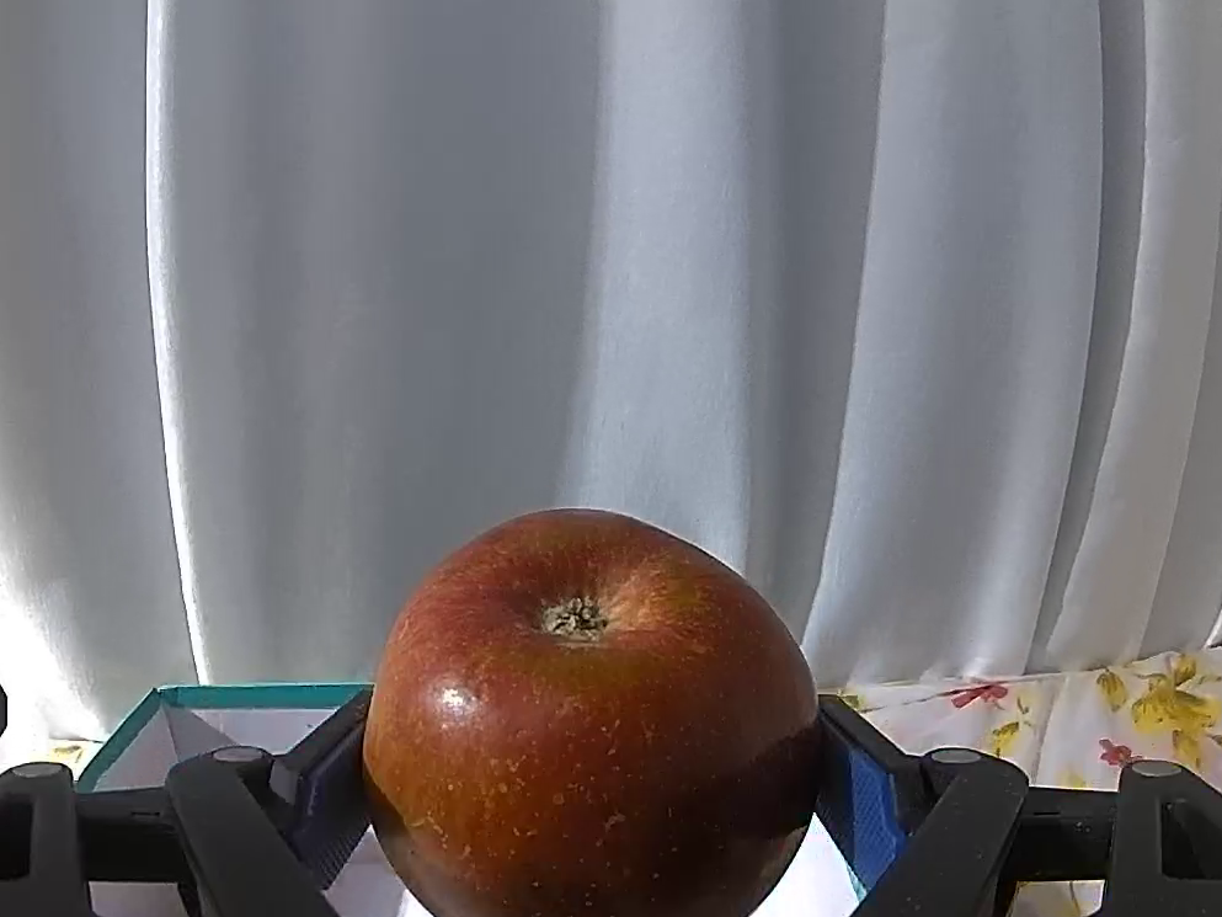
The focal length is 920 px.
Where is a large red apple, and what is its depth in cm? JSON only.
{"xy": [591, 739], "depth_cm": 9.5}
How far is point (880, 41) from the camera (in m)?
0.380
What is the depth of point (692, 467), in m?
0.456
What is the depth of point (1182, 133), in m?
0.378
